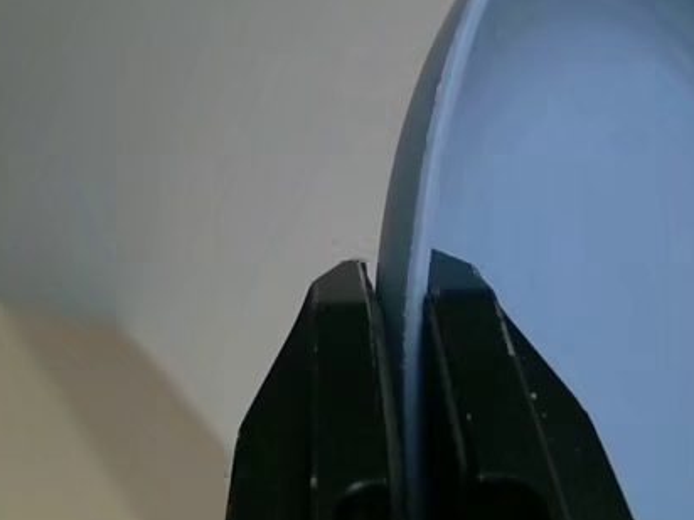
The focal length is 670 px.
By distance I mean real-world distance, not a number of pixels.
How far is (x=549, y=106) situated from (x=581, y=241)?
0.029 m

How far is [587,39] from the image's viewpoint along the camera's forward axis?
14.2 cm

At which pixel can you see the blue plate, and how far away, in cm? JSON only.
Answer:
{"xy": [635, 254], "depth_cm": 15.5}

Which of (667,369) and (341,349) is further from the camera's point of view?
(667,369)

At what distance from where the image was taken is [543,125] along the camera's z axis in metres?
0.134

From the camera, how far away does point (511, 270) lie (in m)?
0.125

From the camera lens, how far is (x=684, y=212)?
17.1cm

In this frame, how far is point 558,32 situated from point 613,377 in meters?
0.073

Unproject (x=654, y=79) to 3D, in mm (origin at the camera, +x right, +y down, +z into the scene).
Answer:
(75, -44, 162)

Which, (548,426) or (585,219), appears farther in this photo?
(585,219)

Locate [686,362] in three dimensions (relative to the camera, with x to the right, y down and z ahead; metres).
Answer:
(0.082, 0.025, 0.164)

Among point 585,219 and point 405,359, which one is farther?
point 585,219

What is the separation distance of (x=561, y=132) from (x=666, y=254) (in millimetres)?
49

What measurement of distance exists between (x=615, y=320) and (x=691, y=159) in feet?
0.189

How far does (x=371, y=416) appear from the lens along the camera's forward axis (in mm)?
64

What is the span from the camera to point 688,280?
169 millimetres

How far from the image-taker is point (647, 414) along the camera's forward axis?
0.152 meters

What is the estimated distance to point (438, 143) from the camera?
79 mm
